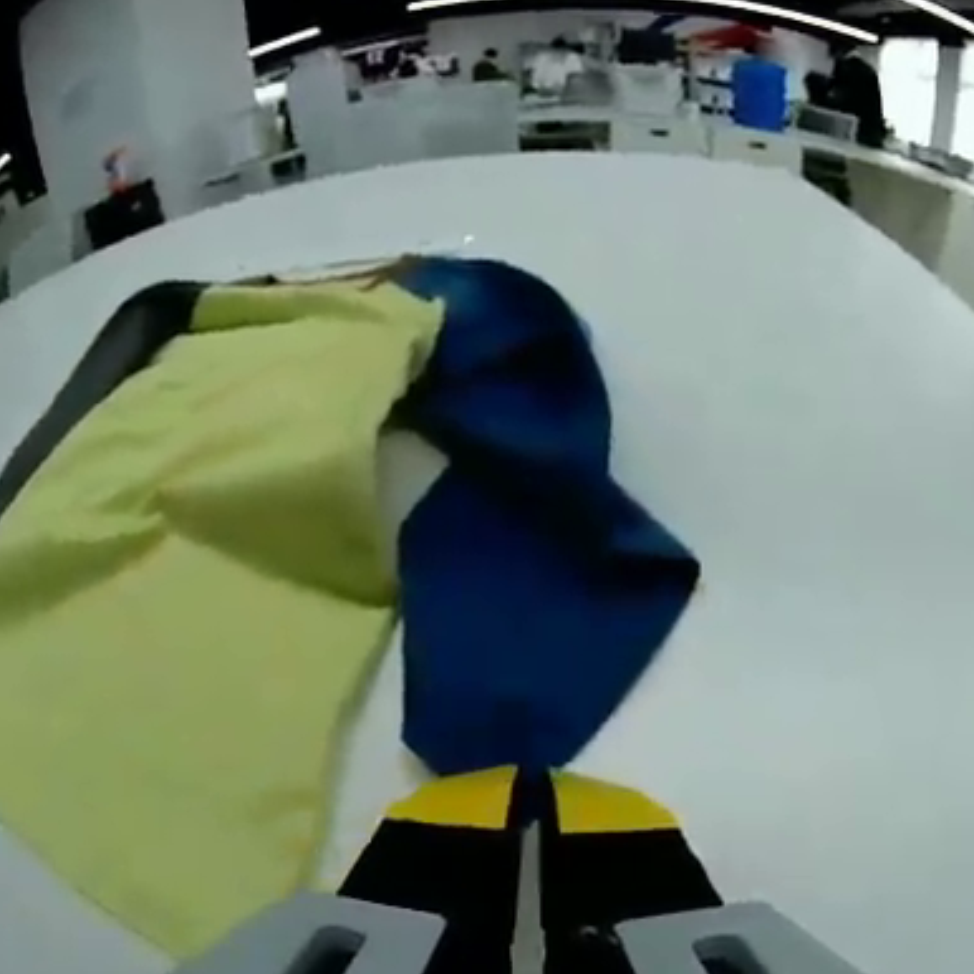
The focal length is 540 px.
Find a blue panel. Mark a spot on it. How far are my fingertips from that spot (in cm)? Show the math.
Where the fingertips would meet: pixel (562, 739), depth: about 12.8 cm
Blue panel: pixel (521, 533), depth: about 16.7 cm
Ahead = object depth - fingertip depth = 16.7 - 12.8 = 3.9 cm
Right of the fingertips: about -1.0 cm
Down from the fingertips: about -5.2 cm
Distance = sqrt(ahead^2 + right^2 + down^2) = sqrt(3.9^2 + (-1.0)^2 + (-5.2)^2) = 6.6 cm
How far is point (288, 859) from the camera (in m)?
0.103
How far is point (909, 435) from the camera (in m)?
0.196
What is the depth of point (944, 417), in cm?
20.4
